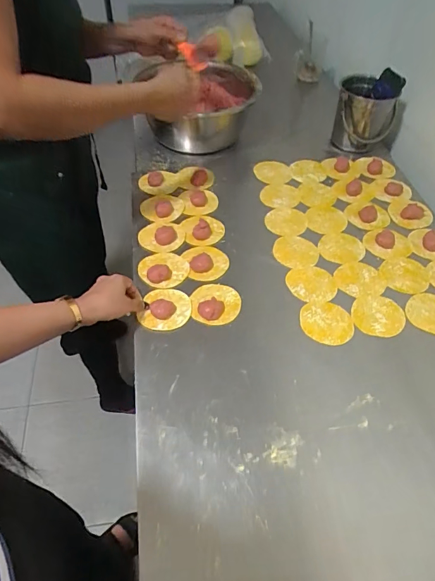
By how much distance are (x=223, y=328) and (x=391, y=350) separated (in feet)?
0.825

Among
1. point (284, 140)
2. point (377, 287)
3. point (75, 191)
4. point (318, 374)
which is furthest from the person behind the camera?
point (75, 191)

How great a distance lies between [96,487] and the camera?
1.187 m

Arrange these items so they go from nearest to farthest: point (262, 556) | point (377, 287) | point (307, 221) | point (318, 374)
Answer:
point (262, 556), point (318, 374), point (377, 287), point (307, 221)

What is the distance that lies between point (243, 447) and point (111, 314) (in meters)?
0.245

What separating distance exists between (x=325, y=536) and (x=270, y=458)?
0.098m

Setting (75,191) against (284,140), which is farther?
(75,191)

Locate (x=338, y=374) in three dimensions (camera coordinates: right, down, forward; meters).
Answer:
(0.172, 0.119, 0.574)

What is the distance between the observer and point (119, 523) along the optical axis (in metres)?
1.094

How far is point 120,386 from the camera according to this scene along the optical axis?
135.0cm

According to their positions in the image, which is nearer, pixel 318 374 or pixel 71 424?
pixel 318 374

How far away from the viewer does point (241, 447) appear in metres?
0.506

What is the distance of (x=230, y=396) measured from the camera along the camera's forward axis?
55.1 centimetres

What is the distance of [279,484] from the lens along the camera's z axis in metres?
0.481

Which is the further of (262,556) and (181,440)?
(181,440)

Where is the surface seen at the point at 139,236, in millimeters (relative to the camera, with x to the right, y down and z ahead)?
(-143, -99, 737)

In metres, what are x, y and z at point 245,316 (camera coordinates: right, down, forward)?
(0.045, 0.041, 0.640)

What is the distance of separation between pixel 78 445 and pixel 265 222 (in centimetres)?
94.2

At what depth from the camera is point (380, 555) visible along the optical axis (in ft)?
1.444

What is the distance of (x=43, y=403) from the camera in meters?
1.308

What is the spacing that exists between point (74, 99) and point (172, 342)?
0.393 m

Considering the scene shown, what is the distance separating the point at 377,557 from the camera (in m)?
0.439

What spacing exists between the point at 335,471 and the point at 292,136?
27.69 inches
